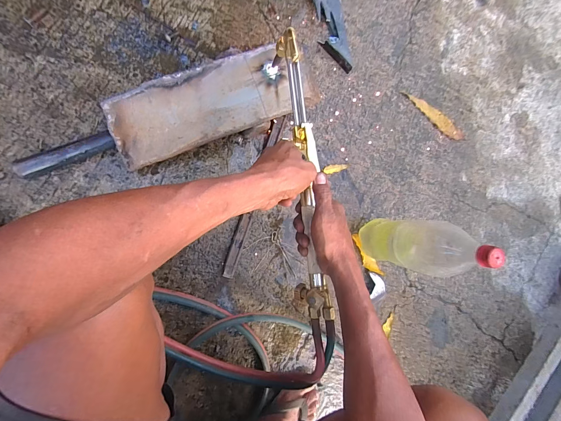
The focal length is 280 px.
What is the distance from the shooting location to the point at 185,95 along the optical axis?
0.510 metres

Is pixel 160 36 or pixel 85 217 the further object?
pixel 160 36

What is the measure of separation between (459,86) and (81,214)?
2.734 feet

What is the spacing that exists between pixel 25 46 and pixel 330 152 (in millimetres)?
594

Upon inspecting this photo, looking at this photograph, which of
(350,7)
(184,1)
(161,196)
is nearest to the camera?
(161,196)

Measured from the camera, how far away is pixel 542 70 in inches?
29.26

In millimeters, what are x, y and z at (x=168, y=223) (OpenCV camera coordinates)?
(-94, 11, 238)

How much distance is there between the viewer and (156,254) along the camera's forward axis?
0.232m

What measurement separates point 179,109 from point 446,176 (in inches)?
24.86

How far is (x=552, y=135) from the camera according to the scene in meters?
0.751

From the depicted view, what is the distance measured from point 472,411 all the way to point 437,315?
1.277 feet

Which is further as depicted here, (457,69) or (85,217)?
(457,69)

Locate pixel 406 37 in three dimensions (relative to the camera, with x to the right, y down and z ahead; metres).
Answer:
(0.299, -0.410, 0.671)

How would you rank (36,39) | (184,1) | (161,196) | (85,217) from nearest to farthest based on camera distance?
(85,217) → (161,196) → (36,39) → (184,1)

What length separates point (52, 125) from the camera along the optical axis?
0.502 meters

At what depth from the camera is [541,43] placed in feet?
2.438

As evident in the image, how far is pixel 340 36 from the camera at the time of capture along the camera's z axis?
0.620 m

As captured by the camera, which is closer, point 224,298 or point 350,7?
point 224,298

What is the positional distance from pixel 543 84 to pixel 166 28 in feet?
3.055

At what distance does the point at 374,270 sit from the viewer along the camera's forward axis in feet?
2.132

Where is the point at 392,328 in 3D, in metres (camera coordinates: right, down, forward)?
(0.263, 0.277, 0.664)

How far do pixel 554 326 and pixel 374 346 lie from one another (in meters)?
0.684

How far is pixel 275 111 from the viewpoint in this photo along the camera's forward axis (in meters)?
0.538
